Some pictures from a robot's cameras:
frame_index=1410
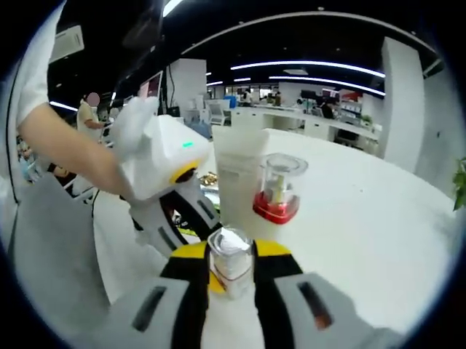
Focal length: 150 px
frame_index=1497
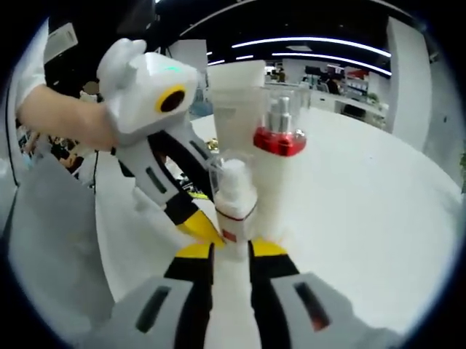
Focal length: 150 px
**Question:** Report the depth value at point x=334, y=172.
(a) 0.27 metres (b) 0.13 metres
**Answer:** (a)

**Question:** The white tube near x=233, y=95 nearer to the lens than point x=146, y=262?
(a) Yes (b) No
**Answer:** (a)

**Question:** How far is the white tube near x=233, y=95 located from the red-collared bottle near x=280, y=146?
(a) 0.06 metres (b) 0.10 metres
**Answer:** (a)

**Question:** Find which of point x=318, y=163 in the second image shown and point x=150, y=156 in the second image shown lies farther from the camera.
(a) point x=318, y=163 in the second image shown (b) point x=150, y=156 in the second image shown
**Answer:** (a)

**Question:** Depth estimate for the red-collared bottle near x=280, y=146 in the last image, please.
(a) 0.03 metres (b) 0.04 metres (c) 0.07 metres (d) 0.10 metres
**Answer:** (d)

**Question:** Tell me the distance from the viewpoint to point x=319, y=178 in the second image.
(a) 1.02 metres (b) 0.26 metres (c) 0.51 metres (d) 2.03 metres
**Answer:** (b)

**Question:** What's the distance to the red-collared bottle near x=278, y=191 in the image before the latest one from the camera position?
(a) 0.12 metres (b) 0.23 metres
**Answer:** (a)

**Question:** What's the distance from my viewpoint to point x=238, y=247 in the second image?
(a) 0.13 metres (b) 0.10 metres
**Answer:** (a)

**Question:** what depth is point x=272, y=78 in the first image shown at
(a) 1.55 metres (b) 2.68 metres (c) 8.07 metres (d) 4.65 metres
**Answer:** (d)

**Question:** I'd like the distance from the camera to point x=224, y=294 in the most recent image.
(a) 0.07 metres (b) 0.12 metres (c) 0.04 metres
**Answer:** (b)

